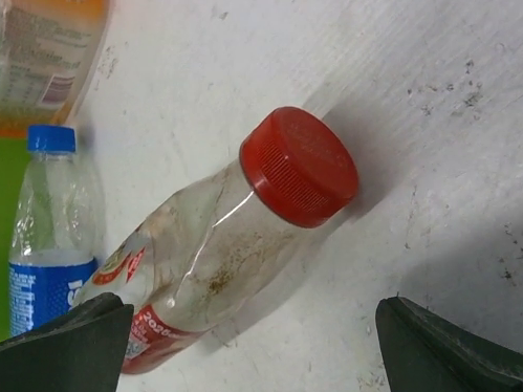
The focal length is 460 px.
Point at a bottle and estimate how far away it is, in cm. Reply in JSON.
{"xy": [214, 244], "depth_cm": 16.6}
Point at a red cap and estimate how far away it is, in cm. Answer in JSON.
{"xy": [297, 164], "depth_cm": 14.0}
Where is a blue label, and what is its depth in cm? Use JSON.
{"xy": [44, 286], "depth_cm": 30.4}
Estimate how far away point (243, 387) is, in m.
0.228
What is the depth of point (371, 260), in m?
0.165
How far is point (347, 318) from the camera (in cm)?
17.6
